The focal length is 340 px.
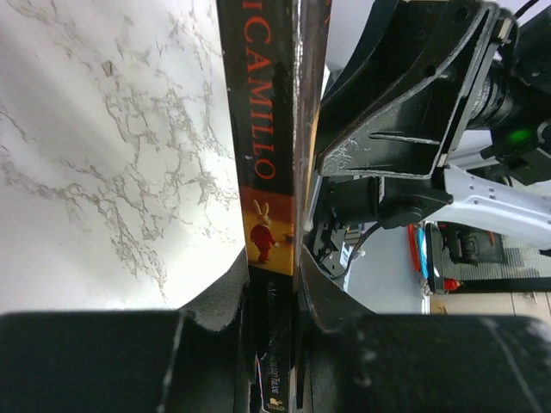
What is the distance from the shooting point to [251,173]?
69mm

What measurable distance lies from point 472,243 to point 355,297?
3794 mm

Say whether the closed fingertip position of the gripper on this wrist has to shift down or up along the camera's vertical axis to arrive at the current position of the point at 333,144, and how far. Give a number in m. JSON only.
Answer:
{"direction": "up", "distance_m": 0.053}

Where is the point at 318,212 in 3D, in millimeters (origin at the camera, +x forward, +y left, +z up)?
(439, -49, -6)

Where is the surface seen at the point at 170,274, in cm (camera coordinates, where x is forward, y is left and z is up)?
(25.2, 8.3, -4.9)

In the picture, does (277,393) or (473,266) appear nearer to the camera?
(277,393)

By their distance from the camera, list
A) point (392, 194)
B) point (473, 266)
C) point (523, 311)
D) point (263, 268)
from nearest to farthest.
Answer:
1. point (263, 268)
2. point (392, 194)
3. point (523, 311)
4. point (473, 266)

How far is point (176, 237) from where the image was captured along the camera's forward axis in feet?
0.862

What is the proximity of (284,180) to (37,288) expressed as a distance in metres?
0.181

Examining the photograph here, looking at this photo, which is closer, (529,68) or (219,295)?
(219,295)

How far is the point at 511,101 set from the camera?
0.824 ft

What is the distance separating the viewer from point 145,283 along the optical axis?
23.5 centimetres

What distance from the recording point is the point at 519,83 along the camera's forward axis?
24.4cm

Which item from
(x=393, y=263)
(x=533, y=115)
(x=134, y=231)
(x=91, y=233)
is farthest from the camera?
(x=393, y=263)

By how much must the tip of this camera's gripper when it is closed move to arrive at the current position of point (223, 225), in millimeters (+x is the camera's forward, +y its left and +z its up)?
(158, 50, 3)

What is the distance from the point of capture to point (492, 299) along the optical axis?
374.0cm

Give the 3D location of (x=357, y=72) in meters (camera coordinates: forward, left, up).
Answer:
(0.214, -0.049, 0.086)

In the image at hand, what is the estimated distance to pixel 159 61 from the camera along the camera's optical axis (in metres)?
0.276

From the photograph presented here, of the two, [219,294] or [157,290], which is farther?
[157,290]

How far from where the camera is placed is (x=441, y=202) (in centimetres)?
38.3

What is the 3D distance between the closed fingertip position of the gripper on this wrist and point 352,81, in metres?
0.128

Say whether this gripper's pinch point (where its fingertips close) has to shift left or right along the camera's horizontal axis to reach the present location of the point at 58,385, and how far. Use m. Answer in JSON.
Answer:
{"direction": "left", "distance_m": 0.018}

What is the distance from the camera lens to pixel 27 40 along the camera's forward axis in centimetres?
19.7

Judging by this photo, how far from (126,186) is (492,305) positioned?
4399 millimetres

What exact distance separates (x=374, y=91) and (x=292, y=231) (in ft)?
0.582

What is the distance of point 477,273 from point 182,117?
4.369 metres

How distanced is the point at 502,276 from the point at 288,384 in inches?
176.90
